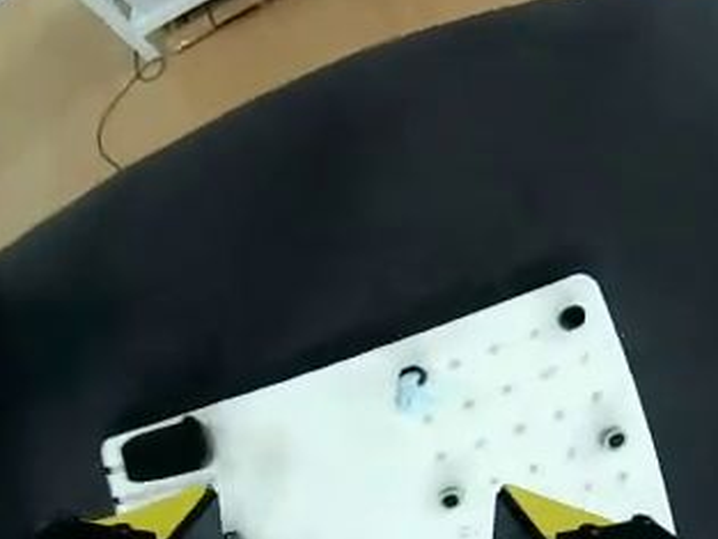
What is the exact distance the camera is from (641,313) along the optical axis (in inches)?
8.34

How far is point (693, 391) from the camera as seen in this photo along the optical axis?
193 millimetres

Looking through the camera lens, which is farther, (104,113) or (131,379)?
(104,113)

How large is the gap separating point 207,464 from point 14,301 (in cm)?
25.0

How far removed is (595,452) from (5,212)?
203.7cm

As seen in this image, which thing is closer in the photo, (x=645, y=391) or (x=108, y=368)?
(x=645, y=391)

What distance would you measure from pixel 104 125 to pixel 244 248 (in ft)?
4.969

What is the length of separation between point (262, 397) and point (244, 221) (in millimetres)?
106

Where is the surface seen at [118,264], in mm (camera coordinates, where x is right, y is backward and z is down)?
(-166, -306, -7)

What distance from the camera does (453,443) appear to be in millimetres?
213

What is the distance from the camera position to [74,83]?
62.99 inches

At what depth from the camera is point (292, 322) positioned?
260 mm

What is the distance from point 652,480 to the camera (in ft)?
0.596

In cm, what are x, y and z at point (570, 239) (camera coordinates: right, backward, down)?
(10.7, -23.2, -1.7)

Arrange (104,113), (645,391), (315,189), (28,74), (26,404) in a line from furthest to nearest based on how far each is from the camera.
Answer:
(28,74) → (104,113) → (26,404) → (315,189) → (645,391)

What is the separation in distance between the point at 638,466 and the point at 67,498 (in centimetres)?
35.6

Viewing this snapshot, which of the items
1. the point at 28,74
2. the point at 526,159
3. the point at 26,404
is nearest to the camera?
the point at 526,159

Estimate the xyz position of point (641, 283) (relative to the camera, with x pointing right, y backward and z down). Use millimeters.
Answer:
(142, -216, 4)

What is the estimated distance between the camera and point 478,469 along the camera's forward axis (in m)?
0.206

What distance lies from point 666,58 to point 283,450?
0.327m

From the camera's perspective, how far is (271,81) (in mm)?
1290

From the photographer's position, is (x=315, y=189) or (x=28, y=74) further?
(x=28, y=74)

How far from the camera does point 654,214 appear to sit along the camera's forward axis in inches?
8.75
